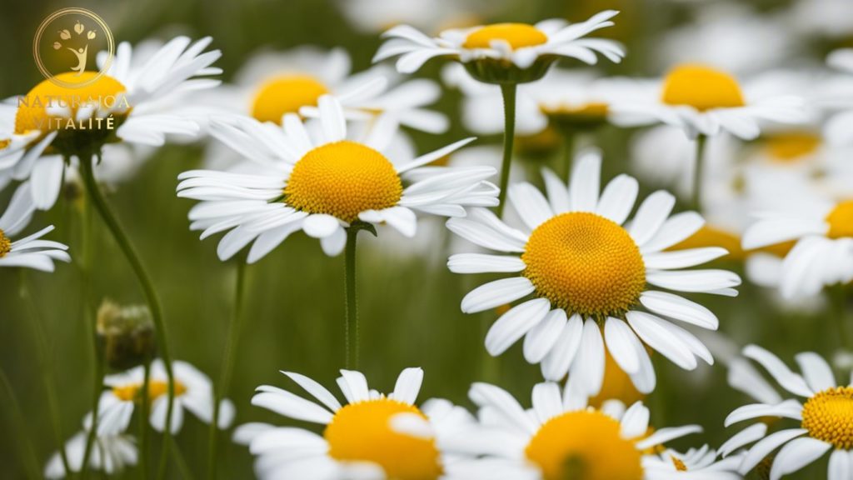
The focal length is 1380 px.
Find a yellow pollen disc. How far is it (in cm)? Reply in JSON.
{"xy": [585, 265], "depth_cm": 19.4}
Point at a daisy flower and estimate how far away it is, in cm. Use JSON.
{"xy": [323, 183], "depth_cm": 19.3}
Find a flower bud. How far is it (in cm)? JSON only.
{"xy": [126, 335], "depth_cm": 20.7}
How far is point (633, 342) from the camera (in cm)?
19.0
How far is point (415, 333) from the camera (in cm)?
29.6
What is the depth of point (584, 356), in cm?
18.6
